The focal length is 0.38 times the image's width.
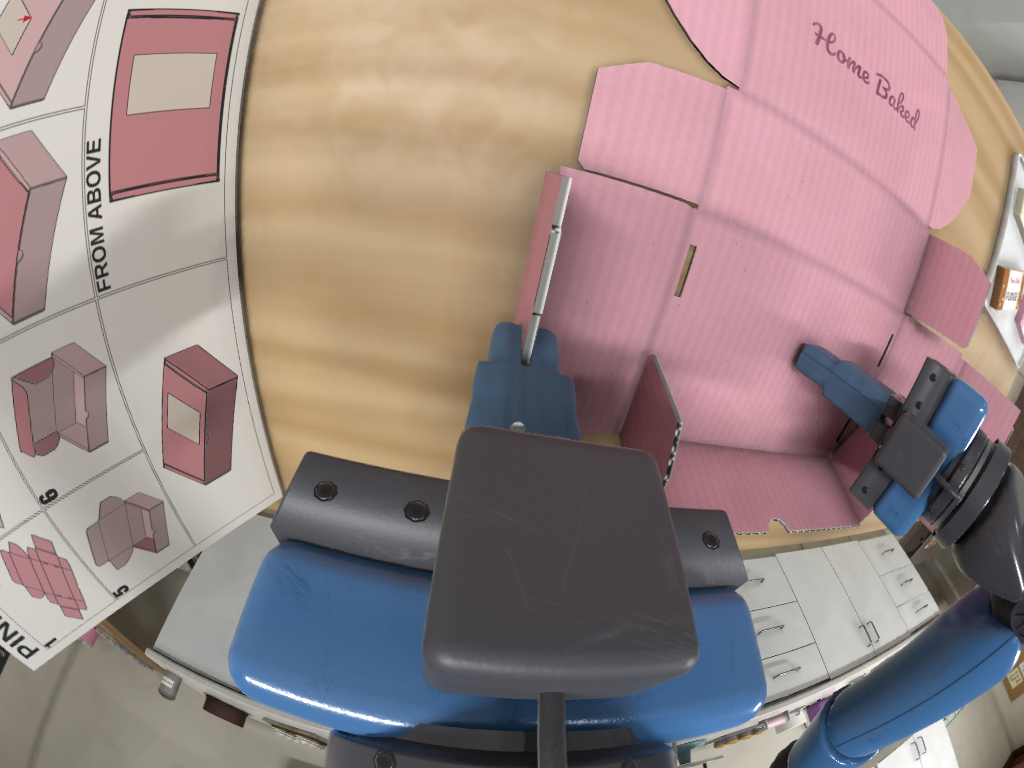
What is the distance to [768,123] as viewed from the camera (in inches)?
6.02

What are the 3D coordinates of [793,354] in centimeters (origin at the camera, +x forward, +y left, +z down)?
(22.8, -20.1, -2.1)

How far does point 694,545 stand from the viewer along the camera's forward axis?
0.230 ft

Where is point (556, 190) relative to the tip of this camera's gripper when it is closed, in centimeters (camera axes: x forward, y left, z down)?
(-4.7, -1.1, -4.8)

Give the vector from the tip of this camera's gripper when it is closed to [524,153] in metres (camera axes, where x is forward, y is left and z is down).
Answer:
(0.017, -0.003, -0.105)

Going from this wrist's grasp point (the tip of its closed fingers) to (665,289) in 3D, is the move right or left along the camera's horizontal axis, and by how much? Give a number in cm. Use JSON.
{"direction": "right", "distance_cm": 8.5}

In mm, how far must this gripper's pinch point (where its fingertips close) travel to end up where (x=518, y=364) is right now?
31

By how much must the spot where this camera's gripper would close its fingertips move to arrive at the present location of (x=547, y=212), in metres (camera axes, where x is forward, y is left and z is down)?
(-0.032, -0.009, -0.048)

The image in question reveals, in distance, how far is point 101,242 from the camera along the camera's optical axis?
108 mm

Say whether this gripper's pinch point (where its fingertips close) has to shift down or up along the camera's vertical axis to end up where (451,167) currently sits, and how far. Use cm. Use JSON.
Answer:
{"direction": "up", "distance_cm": 9.9}

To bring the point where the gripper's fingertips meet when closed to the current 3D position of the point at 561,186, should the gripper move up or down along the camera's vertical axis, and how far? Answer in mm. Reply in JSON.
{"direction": "up", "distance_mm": 46}

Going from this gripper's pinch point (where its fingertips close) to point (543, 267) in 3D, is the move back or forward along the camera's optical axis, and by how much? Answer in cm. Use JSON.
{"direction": "back", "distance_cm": 4.4}

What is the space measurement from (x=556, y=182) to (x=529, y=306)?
44mm

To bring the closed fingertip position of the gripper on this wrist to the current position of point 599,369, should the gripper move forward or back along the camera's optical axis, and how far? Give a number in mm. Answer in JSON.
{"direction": "forward", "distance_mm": 72}

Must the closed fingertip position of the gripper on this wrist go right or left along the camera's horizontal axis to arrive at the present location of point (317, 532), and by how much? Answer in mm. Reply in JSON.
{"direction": "left", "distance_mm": 37}

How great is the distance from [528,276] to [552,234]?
5.0 centimetres

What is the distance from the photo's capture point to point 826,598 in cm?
126.5

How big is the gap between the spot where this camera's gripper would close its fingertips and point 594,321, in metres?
0.073

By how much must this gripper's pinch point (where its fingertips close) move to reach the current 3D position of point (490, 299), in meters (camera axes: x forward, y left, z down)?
(0.058, 0.015, -0.036)

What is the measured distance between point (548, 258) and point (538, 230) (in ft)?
0.143
